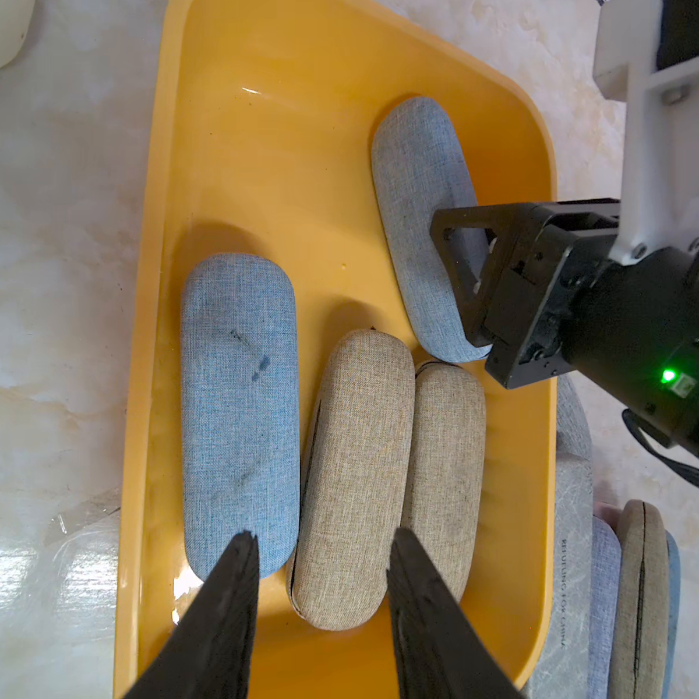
> Sideways direction to move the gripper away from the yellow tray at column 281, row 78? Format: JSON
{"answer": "right"}
> Considering only straight-line distance, is the blue case at column 238, row 295 more than 20 cm from the gripper's fingertips? Format: JSON
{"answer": false}
> Answer up or down. In the frame, which way is the blue case at column 238, row 295 from the yellow tray at column 281, row 78? Format: JSON
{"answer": "down"}
